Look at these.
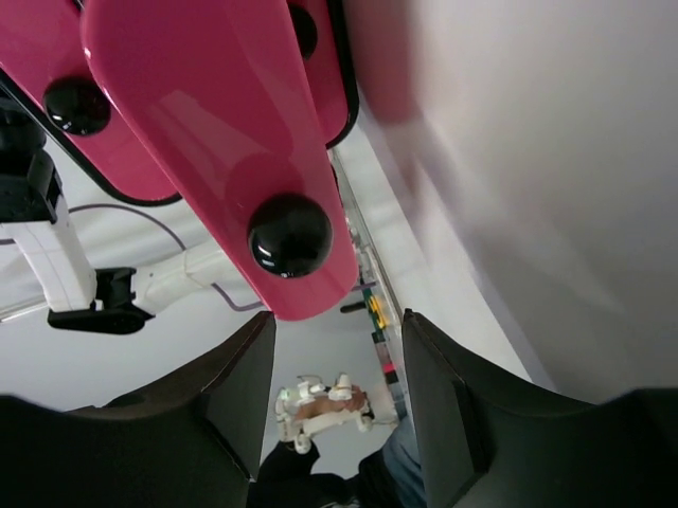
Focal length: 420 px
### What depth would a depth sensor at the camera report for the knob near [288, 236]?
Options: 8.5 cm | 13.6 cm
13.6 cm

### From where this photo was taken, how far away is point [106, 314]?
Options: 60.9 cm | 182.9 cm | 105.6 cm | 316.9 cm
60.9 cm

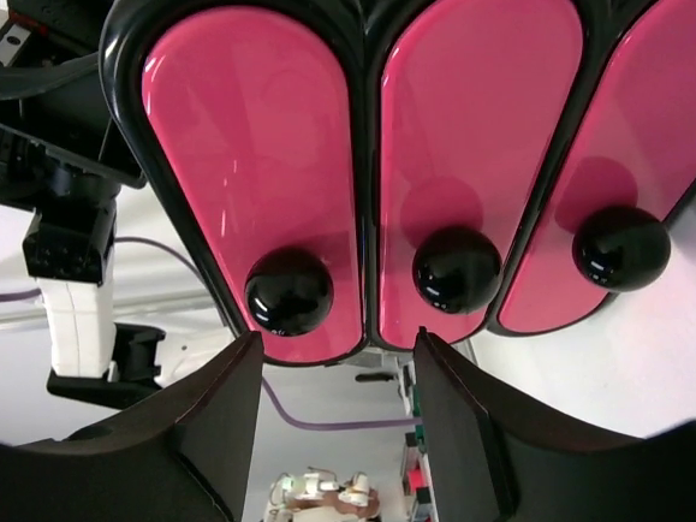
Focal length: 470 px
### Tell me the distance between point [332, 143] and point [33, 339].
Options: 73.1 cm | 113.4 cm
113.4 cm

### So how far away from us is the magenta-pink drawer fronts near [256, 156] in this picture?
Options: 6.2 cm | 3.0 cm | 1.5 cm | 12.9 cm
12.9 cm

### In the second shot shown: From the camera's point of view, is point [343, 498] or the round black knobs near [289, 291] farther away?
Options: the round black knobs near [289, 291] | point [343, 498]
point [343, 498]

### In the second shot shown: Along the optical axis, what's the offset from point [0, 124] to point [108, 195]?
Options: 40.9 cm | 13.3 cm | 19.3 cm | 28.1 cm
13.3 cm

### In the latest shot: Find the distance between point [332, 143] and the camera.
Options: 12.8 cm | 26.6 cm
12.8 cm

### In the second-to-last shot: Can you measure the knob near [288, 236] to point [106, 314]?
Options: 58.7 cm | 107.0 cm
58.7 cm

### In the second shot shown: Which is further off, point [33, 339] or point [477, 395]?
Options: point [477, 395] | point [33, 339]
point [33, 339]

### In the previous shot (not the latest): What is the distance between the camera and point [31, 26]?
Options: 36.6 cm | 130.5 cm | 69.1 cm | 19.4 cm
19.4 cm

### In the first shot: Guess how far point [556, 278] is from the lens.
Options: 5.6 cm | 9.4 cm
9.4 cm

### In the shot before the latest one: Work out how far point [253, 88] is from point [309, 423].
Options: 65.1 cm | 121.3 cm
121.3 cm

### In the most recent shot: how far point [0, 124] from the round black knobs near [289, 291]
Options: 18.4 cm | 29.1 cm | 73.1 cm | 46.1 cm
18.4 cm

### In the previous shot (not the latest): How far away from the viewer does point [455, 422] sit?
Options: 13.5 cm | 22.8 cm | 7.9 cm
7.9 cm

